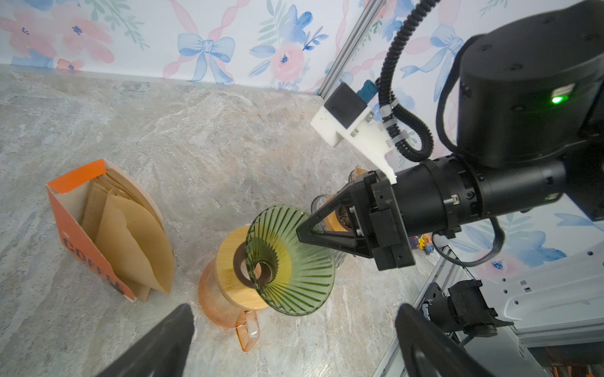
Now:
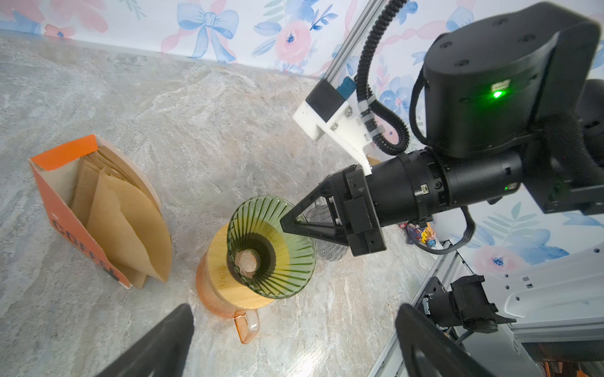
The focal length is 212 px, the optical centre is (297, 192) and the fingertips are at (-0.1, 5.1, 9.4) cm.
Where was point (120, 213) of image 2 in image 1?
[126, 230]
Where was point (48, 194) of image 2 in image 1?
[61, 215]
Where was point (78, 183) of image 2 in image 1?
[87, 203]
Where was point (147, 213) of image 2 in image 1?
[151, 229]
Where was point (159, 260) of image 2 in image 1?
[162, 273]
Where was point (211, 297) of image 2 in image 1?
[214, 308]
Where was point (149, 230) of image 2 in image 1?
[152, 245]
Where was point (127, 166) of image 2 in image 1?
[132, 186]
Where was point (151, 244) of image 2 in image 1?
[154, 258]
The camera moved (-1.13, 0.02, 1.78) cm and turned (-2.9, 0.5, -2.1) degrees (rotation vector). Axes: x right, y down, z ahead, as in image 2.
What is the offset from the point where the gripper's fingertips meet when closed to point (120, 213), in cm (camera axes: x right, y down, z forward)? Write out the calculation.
Match in image 1: (126, 230)
Lens distortion: small
Without the rotation = (126, 230) rotated by (2.9, -0.5, 2.1) degrees = (123, 213)
Shift in x = 123 - 120 = 3 px, too small to triangulate
Estimated depth: about 21.3 cm
Right of the camera: about -17.8 cm
Down from the camera: about 1.9 cm
Offset = (right, down, depth) - fingertips = (-17.8, 1.9, 21.3) - (-0.1, 5.1, 9.4) = (-17.7, -3.2, 11.9) cm
Would the fingertips close on that exact spot? no
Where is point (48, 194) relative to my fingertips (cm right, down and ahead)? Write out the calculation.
Match in image 1: (61, 215)
Lens distortion: small
Without the rotation = (61, 215) rotated by (2.9, -0.5, 2.1) degrees = (57, 196)
Shift in x = 57 - 48 = 9 px, too small to triangulate
Estimated depth: about 19.3 cm
Right of the camera = (x - centre x) * depth / focal length = (48 - 297) * 19.3 / 212 = -22.7 cm
Down from the camera = (y - centre y) * depth / focal length = (194 - 192) * 19.3 / 212 = 0.2 cm
Offset = (right, down, depth) - fingertips = (-22.7, 0.2, 19.3) - (-0.1, 5.1, 9.4) = (-22.6, -4.9, 9.9) cm
Would the fingertips close on that exact spot? no
